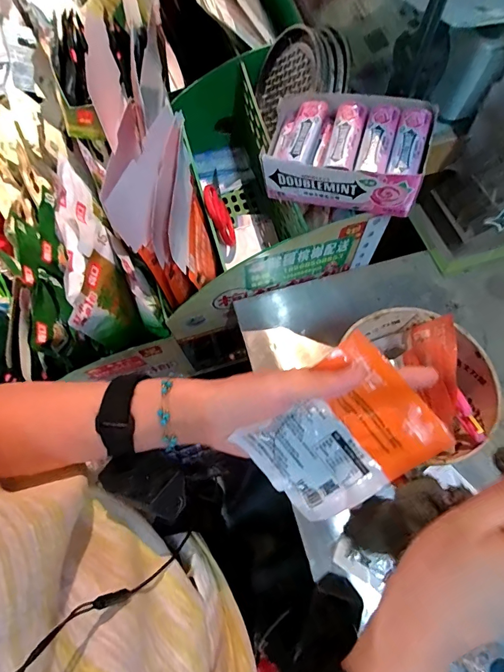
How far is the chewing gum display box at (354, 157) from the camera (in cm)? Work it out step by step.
Opposite edges: (262, 156), (427, 156)
Real size ≈ 18.0 cm
Apparent size = 427 - 262 = 165 px
Focal length ≈ 390 px
Depth = focal length · real size / apparent size = 390 · 18.0 / 165 = 42.5 cm
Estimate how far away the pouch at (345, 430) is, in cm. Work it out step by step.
Opposite edges: (289, 331), (411, 469)
Real size ≈ 12.4 cm
Apparent size = √((411 - 289)² + (469 - 331)²) = 184 px
Depth = focal length · real size / apparent size = 390 · 12.4 / 184 = 26.3 cm
